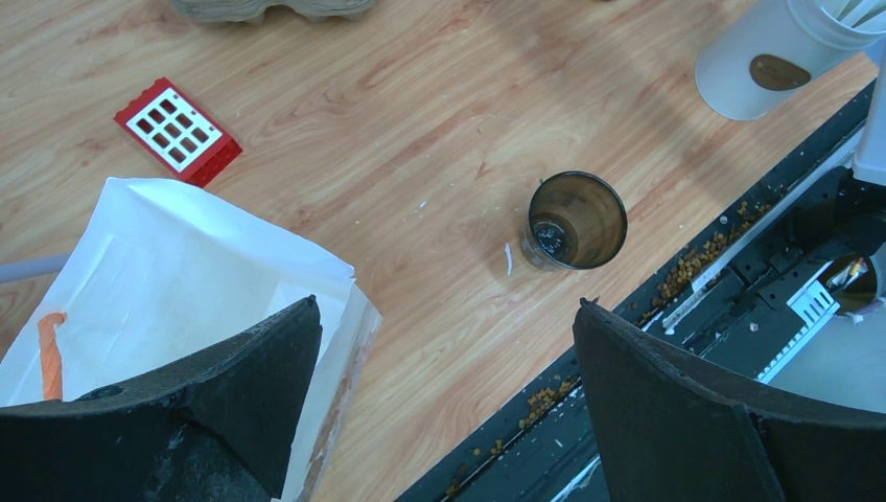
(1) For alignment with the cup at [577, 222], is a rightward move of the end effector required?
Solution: Yes
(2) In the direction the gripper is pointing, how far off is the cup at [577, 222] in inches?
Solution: 9.2
